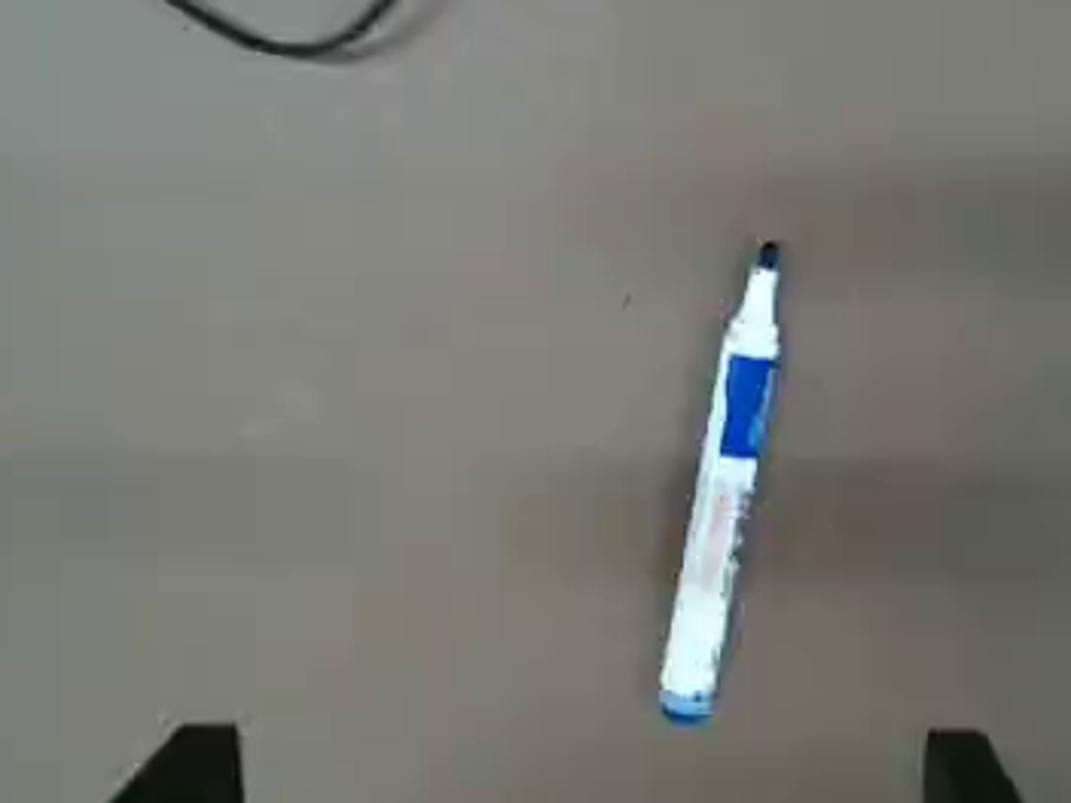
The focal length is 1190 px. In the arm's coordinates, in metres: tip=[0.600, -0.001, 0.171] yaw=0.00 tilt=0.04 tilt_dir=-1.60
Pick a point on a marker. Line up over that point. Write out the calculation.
Marker: at (752, 349)
Spot straight below the gripper: (633, 440)
Gap right in the image ≈ 0.032 m
Gap up in the image ≈ 0.027 m
Image right, in the arm's axes = (cos(yaw), sin(yaw)) = (cos(0.00), sin(0.00)) = (1.000, 0.000)
Image up, in the arm's axes = (-sin(yaw), cos(yaw)) = (0.000, 1.000)
Move = gap right · image right + gap up · image up = 0.032 · (1.000, 0.000) + 0.027 · (0.000, 1.000) = (0.032, 0.027) m
Goal = tip + move = (0.600, -0.001) + (0.032, 0.027) = (0.632, 0.026) m
Distance to move = √(0.032² + 0.027²) = 0.042 m
Lined up to begin with (within 0.02 m)? 0.042 ≥ 0.02, so no
